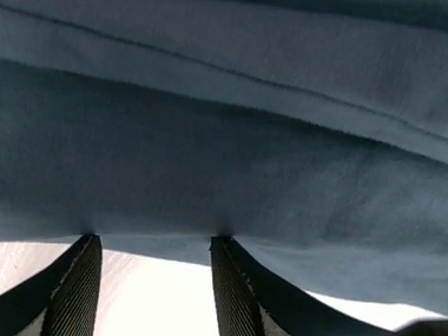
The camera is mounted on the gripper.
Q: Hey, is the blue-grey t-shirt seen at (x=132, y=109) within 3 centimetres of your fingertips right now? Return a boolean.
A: False
